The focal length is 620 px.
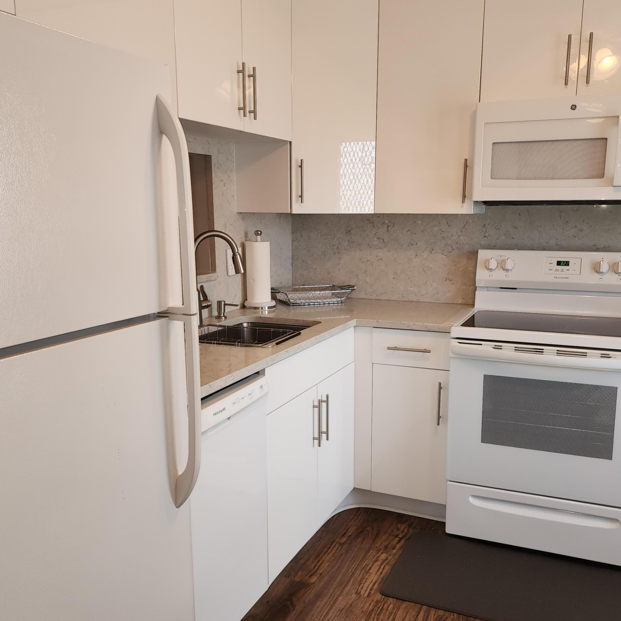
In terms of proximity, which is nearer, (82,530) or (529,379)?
(82,530)

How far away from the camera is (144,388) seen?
1124 mm

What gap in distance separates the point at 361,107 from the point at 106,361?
202 centimetres

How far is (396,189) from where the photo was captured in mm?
2729

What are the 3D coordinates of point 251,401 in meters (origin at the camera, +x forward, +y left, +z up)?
(1.74, 0.17, -0.26)

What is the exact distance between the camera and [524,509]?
2.35 metres

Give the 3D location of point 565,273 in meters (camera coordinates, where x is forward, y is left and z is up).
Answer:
(2.63, -1.10, 0.16)

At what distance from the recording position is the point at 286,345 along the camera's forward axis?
2017mm

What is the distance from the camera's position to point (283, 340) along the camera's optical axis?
213 cm

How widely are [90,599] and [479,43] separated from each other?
239 cm

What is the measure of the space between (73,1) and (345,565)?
2.00 metres

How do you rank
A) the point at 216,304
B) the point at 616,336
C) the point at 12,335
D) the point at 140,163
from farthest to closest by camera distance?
the point at 216,304 → the point at 616,336 → the point at 140,163 → the point at 12,335

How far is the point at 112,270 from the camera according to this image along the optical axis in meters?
1.04

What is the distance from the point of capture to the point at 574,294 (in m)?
2.64

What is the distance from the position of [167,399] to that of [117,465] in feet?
0.54

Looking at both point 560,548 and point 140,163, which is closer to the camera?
point 140,163

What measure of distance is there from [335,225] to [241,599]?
1.95 meters

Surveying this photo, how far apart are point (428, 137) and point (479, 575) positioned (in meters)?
1.77

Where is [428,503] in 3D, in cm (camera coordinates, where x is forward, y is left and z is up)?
(264, -52, -84)

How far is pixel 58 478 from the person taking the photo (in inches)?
37.4

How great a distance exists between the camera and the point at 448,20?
8.34ft

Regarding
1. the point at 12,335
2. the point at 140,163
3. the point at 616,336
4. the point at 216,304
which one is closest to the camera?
the point at 12,335

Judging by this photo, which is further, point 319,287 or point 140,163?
point 319,287
